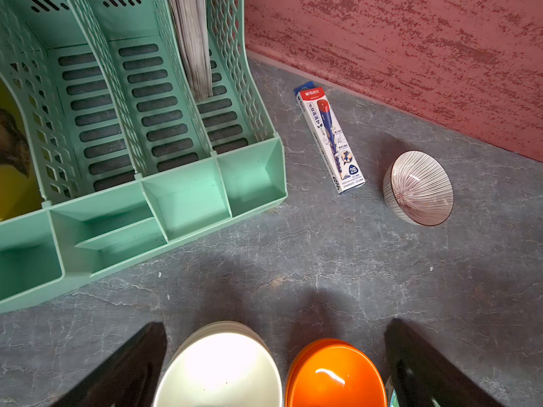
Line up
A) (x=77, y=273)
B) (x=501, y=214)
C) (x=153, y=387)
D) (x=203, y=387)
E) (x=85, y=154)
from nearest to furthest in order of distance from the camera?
(x=153, y=387)
(x=77, y=273)
(x=203, y=387)
(x=85, y=154)
(x=501, y=214)

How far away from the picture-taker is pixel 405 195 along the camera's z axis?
39.8cm

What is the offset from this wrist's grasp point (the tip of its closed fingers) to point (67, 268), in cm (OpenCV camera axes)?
(-18.6, 0.5, 11.4)

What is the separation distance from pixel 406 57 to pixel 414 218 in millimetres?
258

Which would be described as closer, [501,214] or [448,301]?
[448,301]

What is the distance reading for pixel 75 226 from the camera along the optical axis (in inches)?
9.70

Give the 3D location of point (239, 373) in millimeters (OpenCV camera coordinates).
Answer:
(-35, 175, 253)

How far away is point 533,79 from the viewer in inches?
14.76

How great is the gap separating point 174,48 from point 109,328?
32.0 centimetres

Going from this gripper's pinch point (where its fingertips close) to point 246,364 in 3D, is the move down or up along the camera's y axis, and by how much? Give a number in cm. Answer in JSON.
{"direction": "down", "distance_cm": 10.9}

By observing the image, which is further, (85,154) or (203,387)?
(85,154)

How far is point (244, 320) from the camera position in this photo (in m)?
0.308

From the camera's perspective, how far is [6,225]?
0.208 m

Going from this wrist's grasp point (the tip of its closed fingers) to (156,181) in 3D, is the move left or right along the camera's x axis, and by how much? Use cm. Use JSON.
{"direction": "left", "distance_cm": 12.6}

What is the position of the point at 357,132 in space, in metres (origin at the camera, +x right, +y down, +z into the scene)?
(0.161, -0.125, 0.424)

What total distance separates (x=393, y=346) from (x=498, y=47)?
1.572ft

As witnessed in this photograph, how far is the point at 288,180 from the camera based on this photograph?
0.371 m

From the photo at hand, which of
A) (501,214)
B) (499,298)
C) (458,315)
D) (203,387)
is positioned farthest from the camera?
(501,214)

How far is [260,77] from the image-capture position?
1.329 ft

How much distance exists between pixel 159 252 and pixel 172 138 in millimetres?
156

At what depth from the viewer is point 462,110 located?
1.513 ft

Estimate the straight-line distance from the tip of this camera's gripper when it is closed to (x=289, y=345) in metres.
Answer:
0.255

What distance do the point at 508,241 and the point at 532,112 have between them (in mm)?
238

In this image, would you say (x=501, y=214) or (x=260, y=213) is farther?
(x=501, y=214)

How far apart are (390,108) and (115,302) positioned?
0.549 metres

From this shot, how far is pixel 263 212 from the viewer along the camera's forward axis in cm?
34.9

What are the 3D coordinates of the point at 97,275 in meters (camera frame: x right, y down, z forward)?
(-0.193, 0.075, 0.257)
